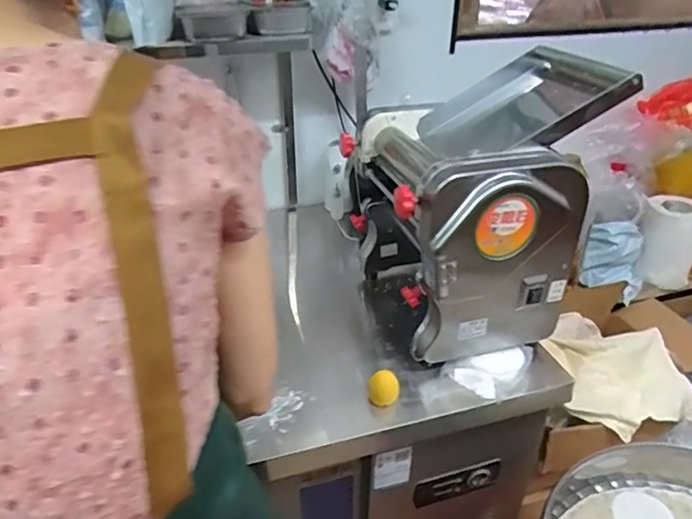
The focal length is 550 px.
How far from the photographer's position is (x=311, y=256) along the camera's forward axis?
4.757ft

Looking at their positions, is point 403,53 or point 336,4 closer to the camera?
point 336,4

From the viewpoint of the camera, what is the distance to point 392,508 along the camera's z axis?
1.037m

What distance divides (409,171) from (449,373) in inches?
15.56

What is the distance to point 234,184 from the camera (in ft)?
1.455

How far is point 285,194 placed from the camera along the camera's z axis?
1.431 metres

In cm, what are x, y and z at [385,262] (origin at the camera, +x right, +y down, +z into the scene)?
(8.4, 0.7, 116.0)

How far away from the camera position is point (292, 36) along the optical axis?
1.055 metres

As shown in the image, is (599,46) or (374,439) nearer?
(374,439)

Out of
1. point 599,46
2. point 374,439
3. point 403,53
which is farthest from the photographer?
point 599,46

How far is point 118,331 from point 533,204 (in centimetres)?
58.4

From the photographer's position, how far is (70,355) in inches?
14.10

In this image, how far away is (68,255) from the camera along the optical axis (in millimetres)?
358

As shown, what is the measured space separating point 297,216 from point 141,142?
1064mm

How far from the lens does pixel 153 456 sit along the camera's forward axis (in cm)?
39.6

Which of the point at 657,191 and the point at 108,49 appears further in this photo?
the point at 657,191

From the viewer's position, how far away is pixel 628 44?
1459 millimetres

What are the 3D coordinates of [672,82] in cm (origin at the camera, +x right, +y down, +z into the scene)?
(91.0, -49.4, 152.4)

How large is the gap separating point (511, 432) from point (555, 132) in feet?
1.653

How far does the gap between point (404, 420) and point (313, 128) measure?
774 mm

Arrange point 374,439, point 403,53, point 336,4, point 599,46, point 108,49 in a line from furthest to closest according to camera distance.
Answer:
point 599,46, point 403,53, point 336,4, point 374,439, point 108,49

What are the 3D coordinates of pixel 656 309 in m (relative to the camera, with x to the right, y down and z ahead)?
(0.773, 0.124, 1.361)

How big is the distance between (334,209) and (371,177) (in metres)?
0.390
